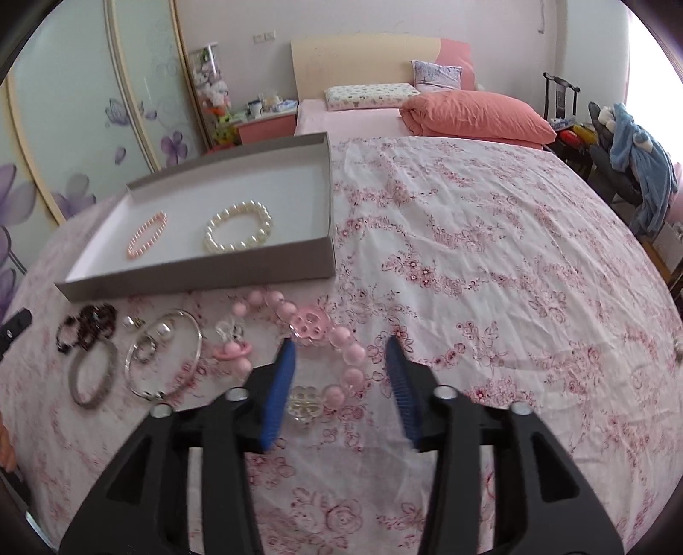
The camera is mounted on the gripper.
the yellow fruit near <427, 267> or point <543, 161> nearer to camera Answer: yellow fruit not found
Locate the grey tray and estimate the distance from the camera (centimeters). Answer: <205, 273>, 16 cm
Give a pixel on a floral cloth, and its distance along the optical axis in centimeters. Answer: <491, 256>, 18 cm
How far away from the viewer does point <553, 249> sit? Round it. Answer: about 18 cm
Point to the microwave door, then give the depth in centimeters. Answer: not in view
